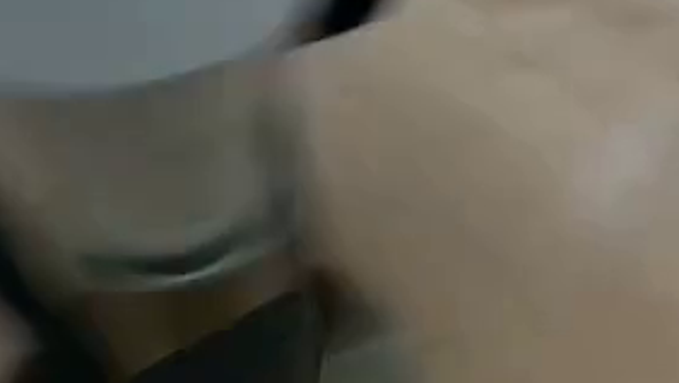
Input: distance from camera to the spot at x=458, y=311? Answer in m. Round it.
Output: The spot at x=458, y=311 is at a depth of 0.22 metres.
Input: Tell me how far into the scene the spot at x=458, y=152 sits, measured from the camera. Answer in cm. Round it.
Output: The camera sees the spot at x=458, y=152 at a depth of 27 centimetres.
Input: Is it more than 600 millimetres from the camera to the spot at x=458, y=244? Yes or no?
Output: No
